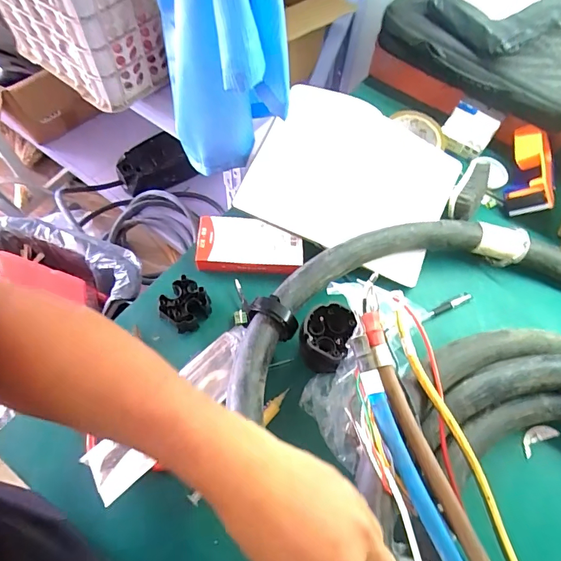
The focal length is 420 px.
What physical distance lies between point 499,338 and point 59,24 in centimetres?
89.1

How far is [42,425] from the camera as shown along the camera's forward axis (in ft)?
1.548

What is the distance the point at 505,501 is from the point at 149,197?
1.338 metres

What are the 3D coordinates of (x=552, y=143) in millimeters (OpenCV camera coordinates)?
(446, -225, 684)

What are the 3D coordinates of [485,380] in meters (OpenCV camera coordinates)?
(0.227, 0.110, 0.463)

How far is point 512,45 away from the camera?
58.4 cm

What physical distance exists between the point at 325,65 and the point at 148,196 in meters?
0.780

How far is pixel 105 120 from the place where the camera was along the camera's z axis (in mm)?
1559

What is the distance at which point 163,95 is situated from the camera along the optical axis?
2.979ft

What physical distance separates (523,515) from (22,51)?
4.237 ft

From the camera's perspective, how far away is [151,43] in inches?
33.87

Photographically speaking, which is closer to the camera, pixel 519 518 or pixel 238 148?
pixel 519 518

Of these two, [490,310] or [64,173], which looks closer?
[490,310]

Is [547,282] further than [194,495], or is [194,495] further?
[547,282]

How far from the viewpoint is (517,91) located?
62.3 centimetres

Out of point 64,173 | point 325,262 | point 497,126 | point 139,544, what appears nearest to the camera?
point 139,544

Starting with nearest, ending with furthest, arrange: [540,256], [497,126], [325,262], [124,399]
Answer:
[124,399]
[325,262]
[540,256]
[497,126]

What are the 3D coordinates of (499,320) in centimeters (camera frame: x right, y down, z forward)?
(30.6, 5.6, 58.6)

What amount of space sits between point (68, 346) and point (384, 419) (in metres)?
0.283

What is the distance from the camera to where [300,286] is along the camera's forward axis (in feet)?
1.702

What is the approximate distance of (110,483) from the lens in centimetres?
42.4

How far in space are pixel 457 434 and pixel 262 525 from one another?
25.1cm

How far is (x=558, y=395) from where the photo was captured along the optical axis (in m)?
0.474
